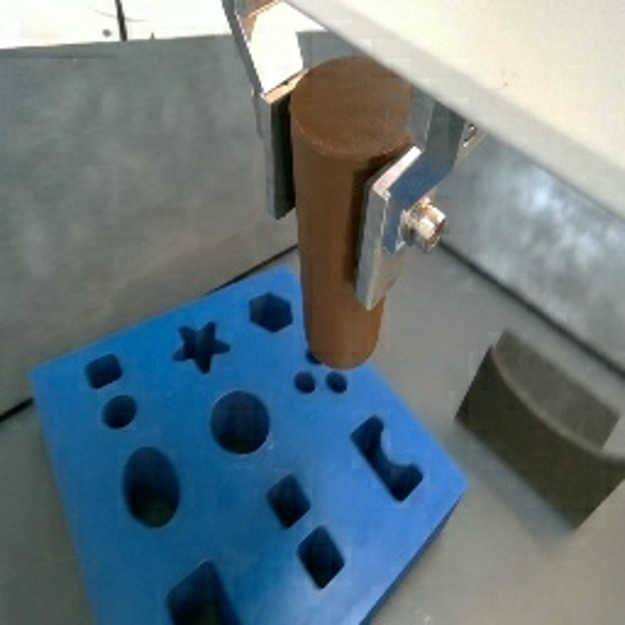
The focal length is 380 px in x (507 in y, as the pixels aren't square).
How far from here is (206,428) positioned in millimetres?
265

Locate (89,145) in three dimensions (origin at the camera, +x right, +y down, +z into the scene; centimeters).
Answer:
(-19.8, -11.7, 34.7)

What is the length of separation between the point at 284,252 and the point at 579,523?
0.371 m

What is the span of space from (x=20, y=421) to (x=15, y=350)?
0.139ft

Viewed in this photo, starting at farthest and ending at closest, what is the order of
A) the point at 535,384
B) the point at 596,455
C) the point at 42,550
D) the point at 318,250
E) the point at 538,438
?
the point at 535,384 → the point at 538,438 → the point at 596,455 → the point at 42,550 → the point at 318,250

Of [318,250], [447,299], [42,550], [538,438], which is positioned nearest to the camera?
[318,250]

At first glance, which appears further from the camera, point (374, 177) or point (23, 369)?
point (23, 369)

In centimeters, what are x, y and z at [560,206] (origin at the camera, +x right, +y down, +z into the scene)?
(35.4, -11.3, 52.4)

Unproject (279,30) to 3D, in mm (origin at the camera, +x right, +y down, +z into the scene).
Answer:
(-9, -73, 129)

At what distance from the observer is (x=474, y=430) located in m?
0.370

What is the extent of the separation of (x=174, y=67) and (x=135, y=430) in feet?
0.985

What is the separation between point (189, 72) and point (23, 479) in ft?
1.090

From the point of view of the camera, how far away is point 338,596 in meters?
0.215

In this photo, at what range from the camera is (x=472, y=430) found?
0.371 metres

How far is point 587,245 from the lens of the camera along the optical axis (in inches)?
19.80

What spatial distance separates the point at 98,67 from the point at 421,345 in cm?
39.3

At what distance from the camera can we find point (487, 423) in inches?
14.09

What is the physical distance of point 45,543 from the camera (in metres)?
0.251

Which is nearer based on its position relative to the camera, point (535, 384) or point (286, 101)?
point (286, 101)

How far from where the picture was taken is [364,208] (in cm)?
11.9

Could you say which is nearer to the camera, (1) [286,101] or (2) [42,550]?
(1) [286,101]

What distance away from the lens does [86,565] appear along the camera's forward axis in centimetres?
20.2

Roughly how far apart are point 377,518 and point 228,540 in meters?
0.095
